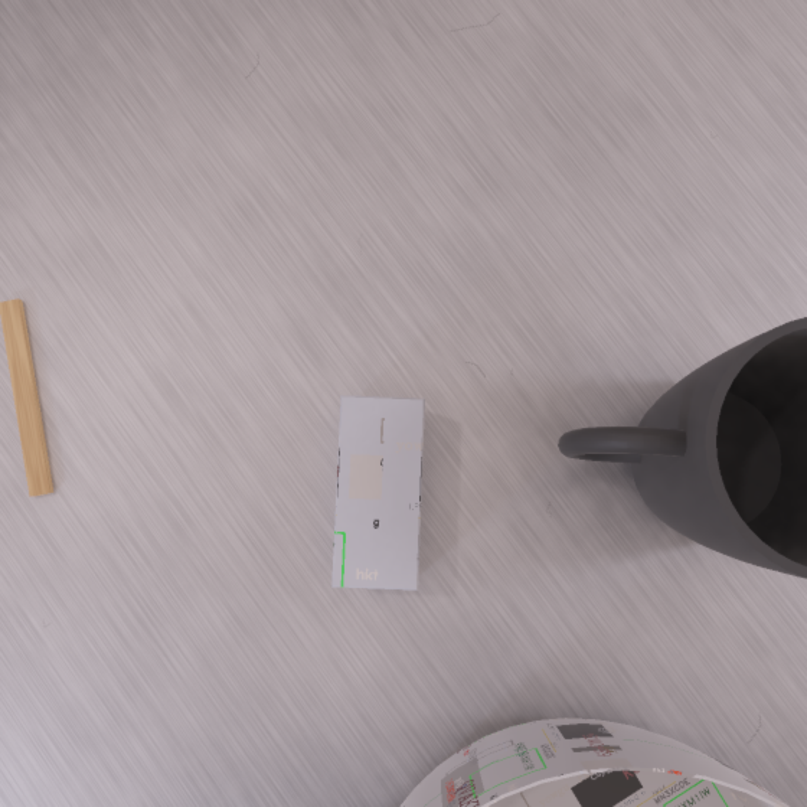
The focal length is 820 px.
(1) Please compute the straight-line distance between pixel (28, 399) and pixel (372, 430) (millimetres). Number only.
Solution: 171
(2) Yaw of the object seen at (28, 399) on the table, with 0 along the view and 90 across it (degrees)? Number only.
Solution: 13
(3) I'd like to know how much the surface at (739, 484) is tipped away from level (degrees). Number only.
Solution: 0
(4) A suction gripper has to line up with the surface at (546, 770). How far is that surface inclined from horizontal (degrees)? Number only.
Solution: 90
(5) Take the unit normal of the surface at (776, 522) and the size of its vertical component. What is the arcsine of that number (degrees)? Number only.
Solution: 7
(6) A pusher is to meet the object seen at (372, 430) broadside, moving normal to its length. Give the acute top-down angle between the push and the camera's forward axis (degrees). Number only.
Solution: 88
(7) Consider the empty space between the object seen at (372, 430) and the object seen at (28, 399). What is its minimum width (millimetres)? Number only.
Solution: 137
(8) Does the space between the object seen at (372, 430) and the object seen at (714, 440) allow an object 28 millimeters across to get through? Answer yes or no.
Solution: Yes.
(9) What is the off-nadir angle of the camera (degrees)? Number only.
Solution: 6
